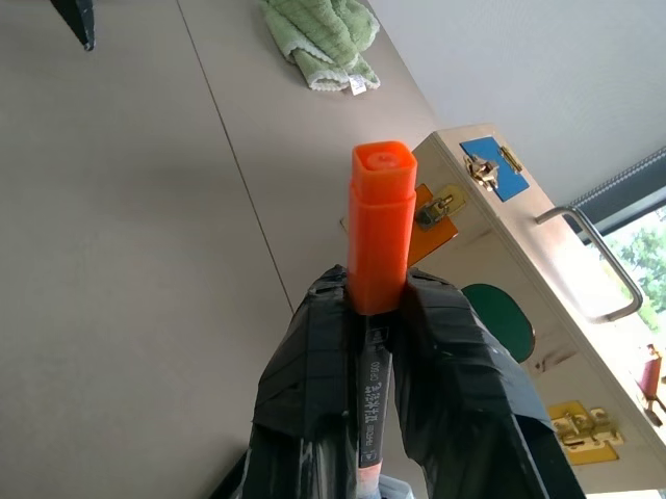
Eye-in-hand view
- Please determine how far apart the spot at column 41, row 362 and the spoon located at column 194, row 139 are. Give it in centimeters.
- There isn't a spoon in this view.
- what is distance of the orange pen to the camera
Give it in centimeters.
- 7.2 centimeters from the camera.
